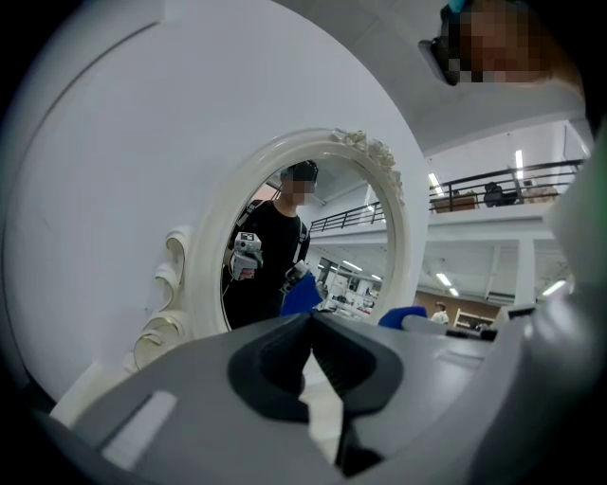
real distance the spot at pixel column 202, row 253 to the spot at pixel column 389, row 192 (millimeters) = 478
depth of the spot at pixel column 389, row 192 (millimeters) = 386
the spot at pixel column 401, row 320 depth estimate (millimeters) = 161
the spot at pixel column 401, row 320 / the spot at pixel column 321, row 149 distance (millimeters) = 346
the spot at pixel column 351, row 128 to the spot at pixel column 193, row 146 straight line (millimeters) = 376
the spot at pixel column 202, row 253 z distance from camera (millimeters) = 178
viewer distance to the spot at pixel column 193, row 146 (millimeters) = 180
